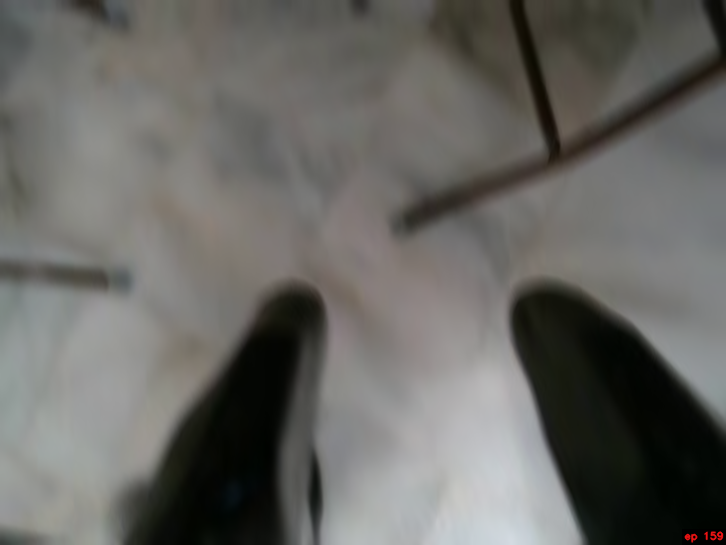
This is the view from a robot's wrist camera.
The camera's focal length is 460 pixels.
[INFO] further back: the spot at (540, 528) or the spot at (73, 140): The spot at (73, 140)
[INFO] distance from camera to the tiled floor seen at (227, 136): 79 cm
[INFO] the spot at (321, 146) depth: 76 cm
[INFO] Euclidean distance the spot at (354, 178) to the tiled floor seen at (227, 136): 25 cm
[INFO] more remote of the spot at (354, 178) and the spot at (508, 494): The spot at (354, 178)
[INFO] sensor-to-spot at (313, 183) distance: 73 cm
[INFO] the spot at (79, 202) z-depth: 79 cm
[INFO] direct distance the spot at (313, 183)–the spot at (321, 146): 7 cm
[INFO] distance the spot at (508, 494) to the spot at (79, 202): 82 cm
